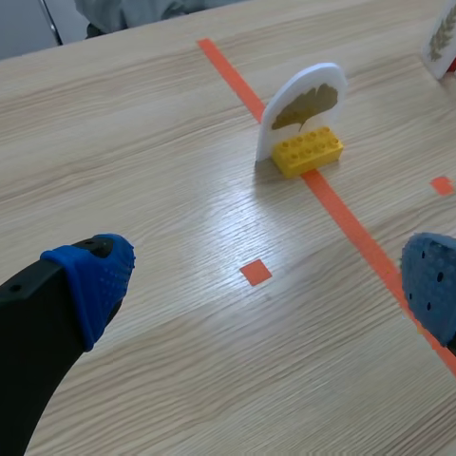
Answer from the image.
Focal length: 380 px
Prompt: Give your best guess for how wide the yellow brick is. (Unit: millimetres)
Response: ~35 mm

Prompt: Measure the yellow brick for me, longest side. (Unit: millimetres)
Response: ~68 mm

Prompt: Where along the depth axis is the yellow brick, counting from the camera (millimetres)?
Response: ~361 mm

